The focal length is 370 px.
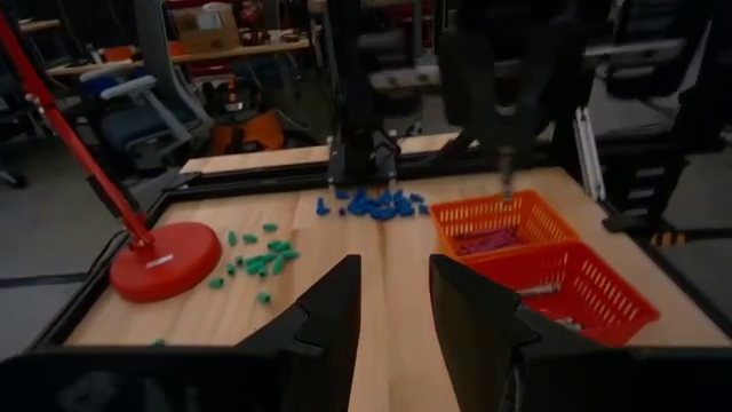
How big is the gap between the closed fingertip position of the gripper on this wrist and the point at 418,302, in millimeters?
346

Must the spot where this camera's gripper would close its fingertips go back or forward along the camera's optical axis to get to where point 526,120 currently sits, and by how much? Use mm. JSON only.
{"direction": "forward", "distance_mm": 76}

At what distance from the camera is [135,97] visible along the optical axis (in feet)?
7.278

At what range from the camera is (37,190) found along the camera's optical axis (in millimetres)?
2748

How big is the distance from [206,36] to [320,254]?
2427 mm

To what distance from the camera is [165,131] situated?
2.048 m

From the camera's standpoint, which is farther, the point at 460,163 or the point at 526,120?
the point at 460,163

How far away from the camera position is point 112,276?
49.8 centimetres

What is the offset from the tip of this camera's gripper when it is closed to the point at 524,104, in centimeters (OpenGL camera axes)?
(6.9, 7.2, -7.9)

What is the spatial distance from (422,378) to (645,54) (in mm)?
314

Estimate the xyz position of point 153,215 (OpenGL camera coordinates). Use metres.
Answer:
(-0.372, -0.011, -0.638)

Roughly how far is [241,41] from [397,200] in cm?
242.0

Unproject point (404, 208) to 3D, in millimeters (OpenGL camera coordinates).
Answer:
(57, 1, -593)

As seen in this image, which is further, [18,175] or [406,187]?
[18,175]

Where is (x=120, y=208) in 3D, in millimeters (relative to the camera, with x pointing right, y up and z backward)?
(-325, 1, -481)

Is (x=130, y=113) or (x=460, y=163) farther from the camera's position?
(x=130, y=113)

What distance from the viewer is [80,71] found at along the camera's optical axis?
2.363 meters

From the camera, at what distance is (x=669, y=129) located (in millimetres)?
685

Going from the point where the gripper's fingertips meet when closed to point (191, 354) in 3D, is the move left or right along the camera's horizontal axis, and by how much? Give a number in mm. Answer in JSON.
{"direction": "left", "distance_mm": 27}

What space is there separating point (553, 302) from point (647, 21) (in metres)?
0.312

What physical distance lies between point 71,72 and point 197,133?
1.086 metres

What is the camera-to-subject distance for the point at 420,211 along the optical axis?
592 mm

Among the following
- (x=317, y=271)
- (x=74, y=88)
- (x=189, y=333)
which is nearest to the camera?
(x=189, y=333)

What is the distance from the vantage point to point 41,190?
274.2 cm

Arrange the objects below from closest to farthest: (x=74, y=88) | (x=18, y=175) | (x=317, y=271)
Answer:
(x=317, y=271), (x=74, y=88), (x=18, y=175)

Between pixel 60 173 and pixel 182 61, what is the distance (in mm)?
1535

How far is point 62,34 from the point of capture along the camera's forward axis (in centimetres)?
325.7
